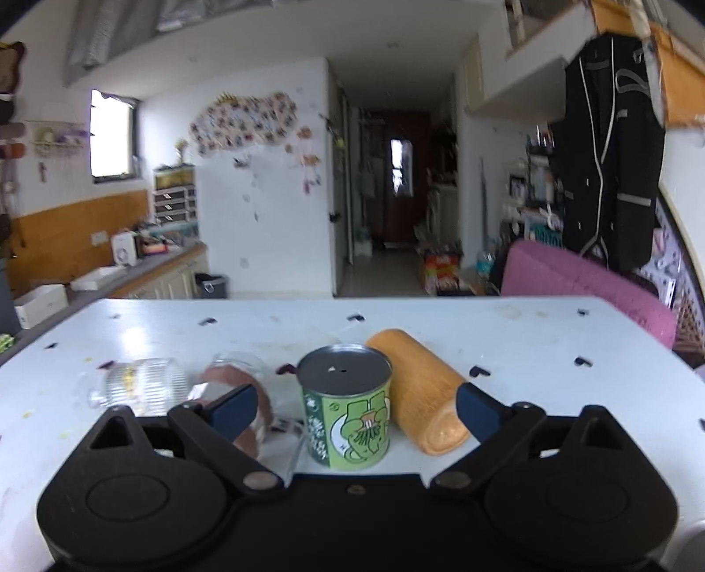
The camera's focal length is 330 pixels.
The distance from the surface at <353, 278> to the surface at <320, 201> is 0.97 m.
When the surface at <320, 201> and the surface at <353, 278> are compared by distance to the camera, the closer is the surface at <320, 201>.
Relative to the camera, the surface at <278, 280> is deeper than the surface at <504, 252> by 0.82 m.
